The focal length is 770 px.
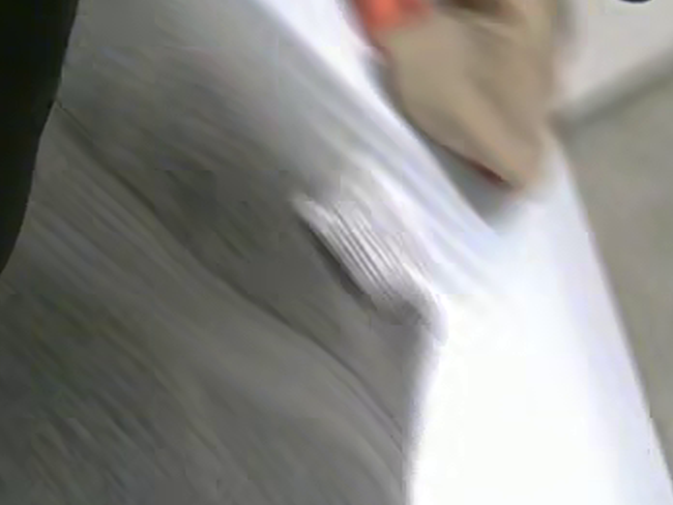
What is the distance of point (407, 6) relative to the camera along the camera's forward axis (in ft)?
1.61

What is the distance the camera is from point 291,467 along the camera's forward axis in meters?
0.25

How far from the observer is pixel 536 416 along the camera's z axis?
1.457 feet

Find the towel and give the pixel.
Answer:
(76, 498)

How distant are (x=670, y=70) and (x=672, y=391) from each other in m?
0.39

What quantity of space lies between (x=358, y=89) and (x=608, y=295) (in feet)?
1.49

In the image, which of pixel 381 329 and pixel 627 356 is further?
pixel 627 356

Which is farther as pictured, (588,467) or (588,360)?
(588,360)

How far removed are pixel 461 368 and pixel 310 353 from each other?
0.412 feet

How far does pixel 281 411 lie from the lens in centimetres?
25.9

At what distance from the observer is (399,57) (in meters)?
0.45

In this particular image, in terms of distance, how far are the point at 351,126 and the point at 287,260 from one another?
0.419 feet

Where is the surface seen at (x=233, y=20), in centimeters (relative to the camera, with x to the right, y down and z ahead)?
(-4.7, -10.7, 35.5)

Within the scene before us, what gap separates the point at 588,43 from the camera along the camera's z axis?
83.2 cm

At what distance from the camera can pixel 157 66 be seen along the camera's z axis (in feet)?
0.97

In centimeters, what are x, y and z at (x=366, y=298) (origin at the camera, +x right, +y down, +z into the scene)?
(1.4, 2.1, 34.2)

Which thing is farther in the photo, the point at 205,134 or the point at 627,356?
the point at 627,356

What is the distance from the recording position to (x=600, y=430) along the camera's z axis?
534mm
